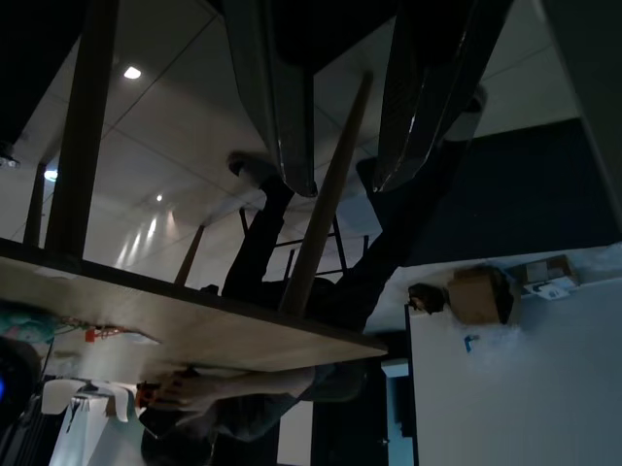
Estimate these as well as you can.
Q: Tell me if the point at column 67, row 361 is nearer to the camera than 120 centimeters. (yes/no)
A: yes
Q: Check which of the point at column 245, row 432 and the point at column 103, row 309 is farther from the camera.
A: point at column 245, row 432
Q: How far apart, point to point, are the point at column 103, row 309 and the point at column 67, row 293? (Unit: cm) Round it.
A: 5
